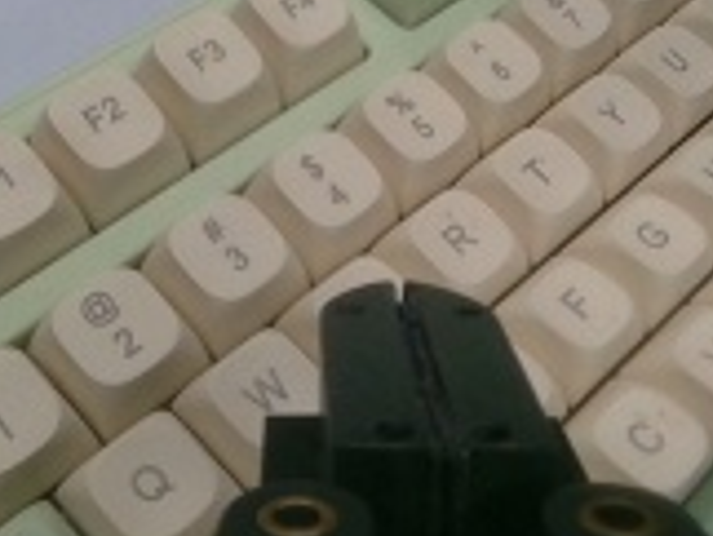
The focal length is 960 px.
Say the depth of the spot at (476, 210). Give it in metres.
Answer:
Estimated at 0.145m.
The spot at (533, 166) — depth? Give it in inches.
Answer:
Depth: 6.0in.
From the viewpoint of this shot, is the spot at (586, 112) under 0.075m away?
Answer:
no
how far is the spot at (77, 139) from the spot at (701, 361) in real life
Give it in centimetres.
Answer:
The distance is about 9.3cm.
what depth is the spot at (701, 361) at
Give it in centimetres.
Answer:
Roughly 13.7cm.
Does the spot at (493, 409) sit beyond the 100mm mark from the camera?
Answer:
no
